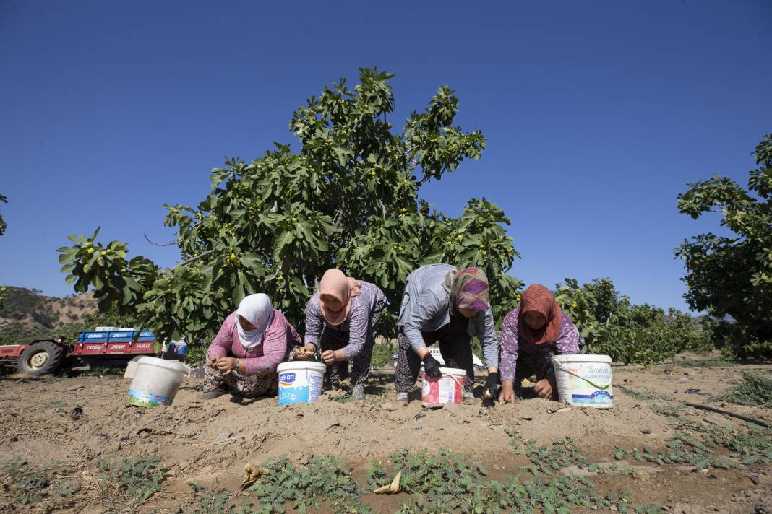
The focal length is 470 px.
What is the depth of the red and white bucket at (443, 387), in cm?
348.6
